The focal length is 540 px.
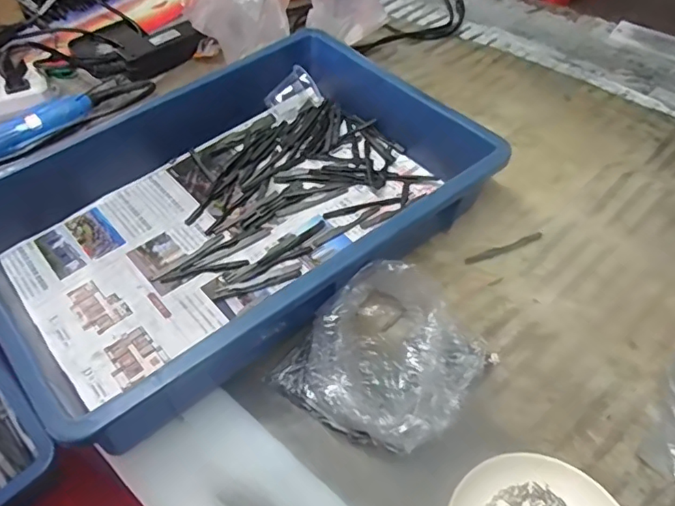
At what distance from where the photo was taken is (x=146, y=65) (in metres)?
0.682

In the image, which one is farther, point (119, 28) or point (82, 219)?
point (119, 28)

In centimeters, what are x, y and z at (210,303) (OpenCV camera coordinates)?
(-11.0, 4.4, 46.3)

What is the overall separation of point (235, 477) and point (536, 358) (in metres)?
0.254

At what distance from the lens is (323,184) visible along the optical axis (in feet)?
1.837

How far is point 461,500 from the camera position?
36.9cm

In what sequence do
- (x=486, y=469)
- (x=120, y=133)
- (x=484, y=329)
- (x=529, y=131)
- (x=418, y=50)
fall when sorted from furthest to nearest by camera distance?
(x=418, y=50), (x=529, y=131), (x=120, y=133), (x=484, y=329), (x=486, y=469)

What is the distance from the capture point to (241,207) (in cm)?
53.9

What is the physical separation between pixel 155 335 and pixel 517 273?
0.324 meters

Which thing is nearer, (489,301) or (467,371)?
(467,371)

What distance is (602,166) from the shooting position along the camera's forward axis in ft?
1.937

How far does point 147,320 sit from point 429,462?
25.1 centimetres

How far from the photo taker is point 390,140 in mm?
603

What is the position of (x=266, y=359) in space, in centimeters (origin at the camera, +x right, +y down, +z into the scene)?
(-5.8, 8.7, 43.9)

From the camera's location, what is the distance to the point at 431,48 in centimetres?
72.7

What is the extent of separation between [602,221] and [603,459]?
0.240 metres

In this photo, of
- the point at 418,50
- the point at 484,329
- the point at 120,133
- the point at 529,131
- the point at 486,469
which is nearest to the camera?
the point at 486,469

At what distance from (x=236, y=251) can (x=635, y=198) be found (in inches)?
15.90

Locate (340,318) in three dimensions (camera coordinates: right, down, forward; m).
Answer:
(0.002, 0.052, 0.428)

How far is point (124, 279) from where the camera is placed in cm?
48.1

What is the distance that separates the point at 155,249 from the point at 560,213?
0.397m

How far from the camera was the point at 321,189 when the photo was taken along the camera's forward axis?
555mm

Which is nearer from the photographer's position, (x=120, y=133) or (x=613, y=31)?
(x=120, y=133)
